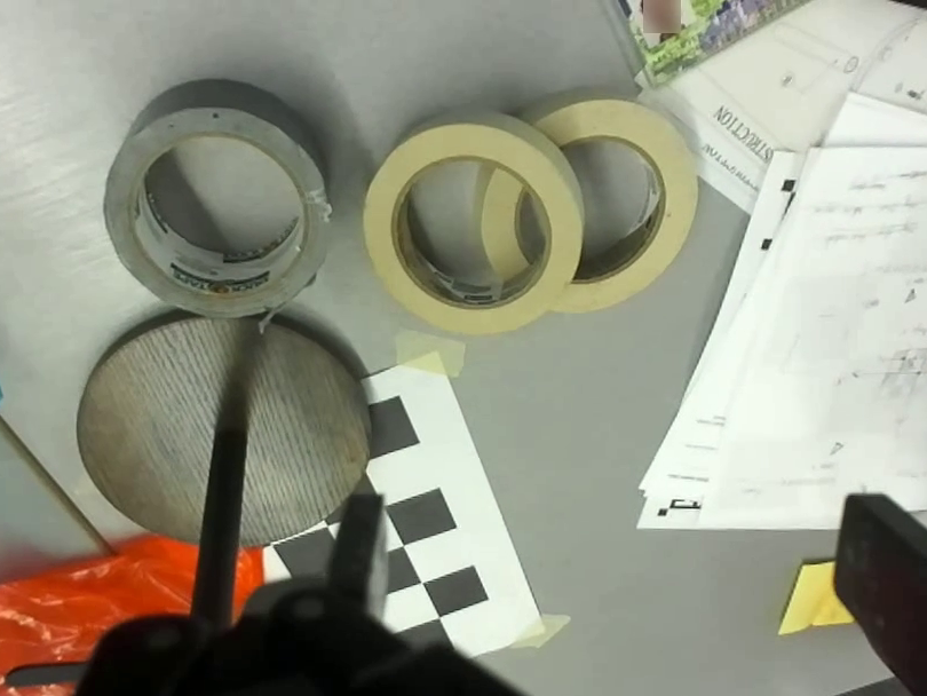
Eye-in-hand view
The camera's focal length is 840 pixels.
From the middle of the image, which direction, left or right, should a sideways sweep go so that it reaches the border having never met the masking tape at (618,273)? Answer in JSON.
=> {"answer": "left"}
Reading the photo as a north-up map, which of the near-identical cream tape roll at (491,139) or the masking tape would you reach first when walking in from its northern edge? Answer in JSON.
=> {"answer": "the near-identical cream tape roll"}
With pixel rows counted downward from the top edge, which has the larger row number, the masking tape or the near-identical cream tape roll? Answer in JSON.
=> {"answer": "the masking tape"}
